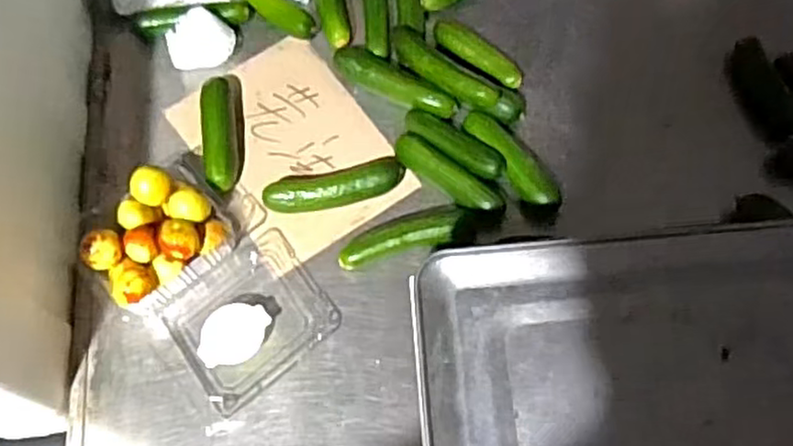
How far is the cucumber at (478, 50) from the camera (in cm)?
72.5
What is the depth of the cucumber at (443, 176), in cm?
65.1
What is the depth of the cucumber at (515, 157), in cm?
67.1
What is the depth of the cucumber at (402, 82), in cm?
70.4
